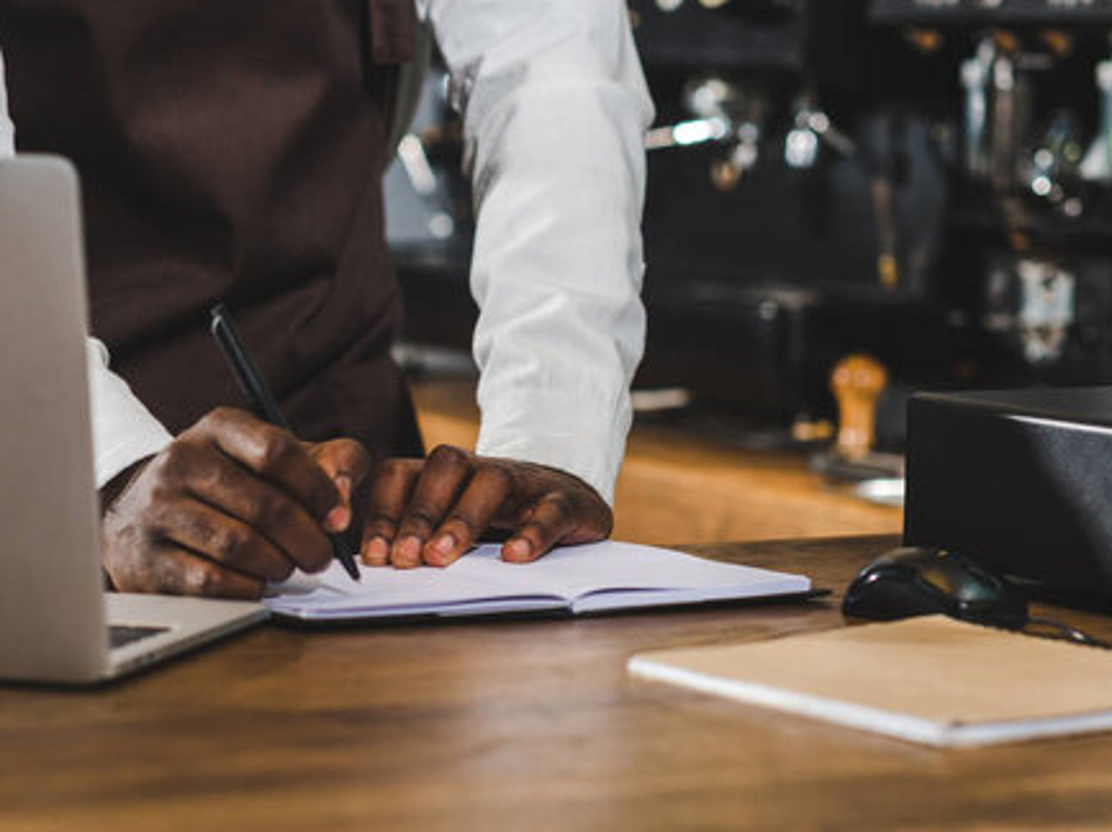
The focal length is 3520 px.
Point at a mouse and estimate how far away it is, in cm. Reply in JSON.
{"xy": [933, 589], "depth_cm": 168.3}
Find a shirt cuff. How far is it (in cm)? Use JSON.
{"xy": [561, 437], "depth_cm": 210.5}
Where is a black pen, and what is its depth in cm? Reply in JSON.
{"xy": [265, 407], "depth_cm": 178.4}
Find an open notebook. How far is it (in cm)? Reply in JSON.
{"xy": [530, 584], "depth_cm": 172.2}
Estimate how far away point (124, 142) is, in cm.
216.5
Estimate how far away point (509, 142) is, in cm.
223.9
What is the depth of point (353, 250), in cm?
229.6
